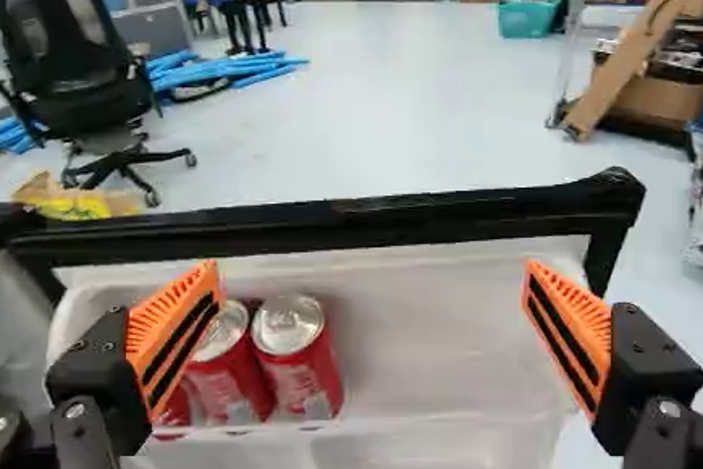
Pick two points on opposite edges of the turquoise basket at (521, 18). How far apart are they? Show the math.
True size ~ 49.6 cm
Endpoints: (498, 18), (553, 18)
Apparent size = 553 - 498 = 55 px
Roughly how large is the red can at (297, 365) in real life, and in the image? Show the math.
True size ~ 9.4 cm
Endpoints: (282, 299), (310, 418)
Apparent size = sqrt((310 - 282)**2 + (418 - 299)**2) = 122 px
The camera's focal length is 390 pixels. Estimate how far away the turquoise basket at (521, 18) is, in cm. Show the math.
Distance from the camera = focal length * true size / apparent size = 390 * 49.6 / 55 = 351.7 cm
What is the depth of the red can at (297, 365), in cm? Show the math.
Distance from the camera = focal length * true size / apparent size = 390 * 9.4 / 122 = 30.0 cm
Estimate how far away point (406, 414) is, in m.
0.31
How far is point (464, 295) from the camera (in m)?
0.30
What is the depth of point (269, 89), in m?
3.09
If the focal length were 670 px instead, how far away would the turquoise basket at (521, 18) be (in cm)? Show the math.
Distance from the camera = focal length * true size / apparent size = 670 * 49.6 / 55 = 604.2 cm
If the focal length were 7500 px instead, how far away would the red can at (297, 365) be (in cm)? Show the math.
Distance from the camera = focal length * true size / apparent size = 7500 * 9.4 / 122 = 577.9 cm
